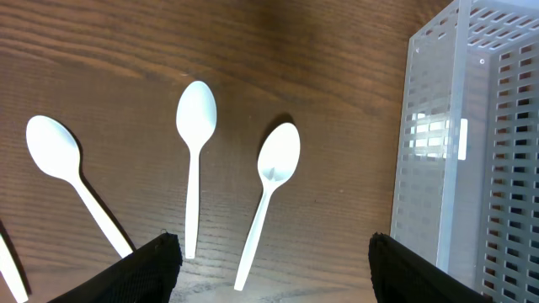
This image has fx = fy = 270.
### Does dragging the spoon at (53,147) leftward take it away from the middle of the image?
yes

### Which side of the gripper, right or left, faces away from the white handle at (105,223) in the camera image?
right

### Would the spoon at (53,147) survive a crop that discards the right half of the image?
yes

